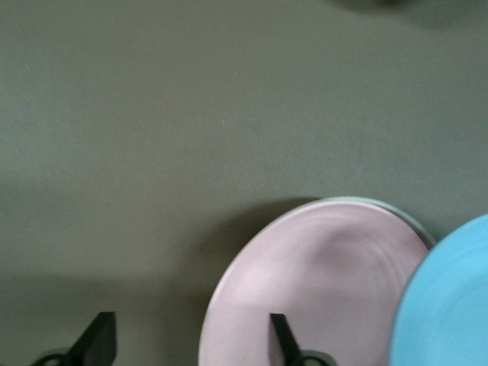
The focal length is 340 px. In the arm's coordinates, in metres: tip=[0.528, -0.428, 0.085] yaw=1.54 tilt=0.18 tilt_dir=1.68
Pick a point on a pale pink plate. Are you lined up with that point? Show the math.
Pale pink plate: pixel (332, 265)
Going straight down, the gripper lands at: (177, 290)
Offset right in the picture: about 0.115 m
Offset up in the picture: about 0.016 m
Picture right, in the arm's axes = (cos(yaw), sin(yaw)) = (cos(1.54), sin(1.54)) = (0.031, 1.000)
Picture up, in the arm's axes = (-sin(yaw), cos(yaw)) = (-1.000, 0.031)
Move = offset right * picture right + offset up * picture up = 0.115 * (0.031, 1.000) + 0.016 * (-1.000, 0.031) = (-0.012, 0.115) m
New position = tip + move = (0.528, -0.428) + (-0.012, 0.115) = (0.516, -0.313) m
Length of the move = sqrt((-0.012)^2 + 0.115^2) = 0.116 m
Lined up (within 0.02 m)? 0.116 >= 0.02, so no
